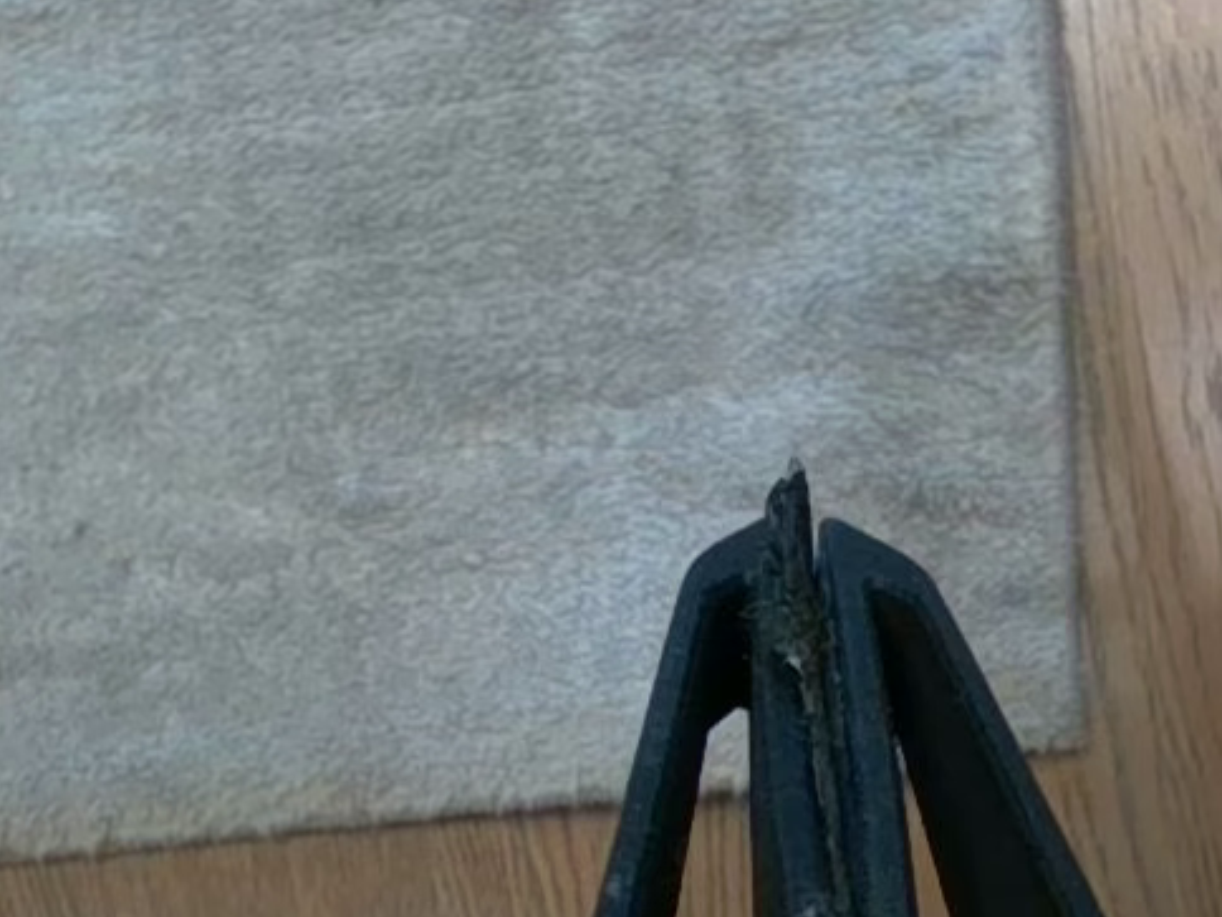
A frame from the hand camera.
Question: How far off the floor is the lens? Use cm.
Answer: 56.7 cm

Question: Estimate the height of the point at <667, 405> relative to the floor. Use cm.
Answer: 1.5 cm

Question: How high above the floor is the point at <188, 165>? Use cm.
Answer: 1.5 cm

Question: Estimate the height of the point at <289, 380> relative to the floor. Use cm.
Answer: 1.5 cm

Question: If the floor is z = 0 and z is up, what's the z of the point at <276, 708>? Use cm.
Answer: 1.7 cm

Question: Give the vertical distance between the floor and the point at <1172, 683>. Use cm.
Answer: 0.0 cm

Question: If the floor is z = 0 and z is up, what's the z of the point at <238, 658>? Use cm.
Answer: 1.7 cm

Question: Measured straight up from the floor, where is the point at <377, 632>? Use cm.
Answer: 1.7 cm

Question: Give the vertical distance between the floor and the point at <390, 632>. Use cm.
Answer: 1.7 cm

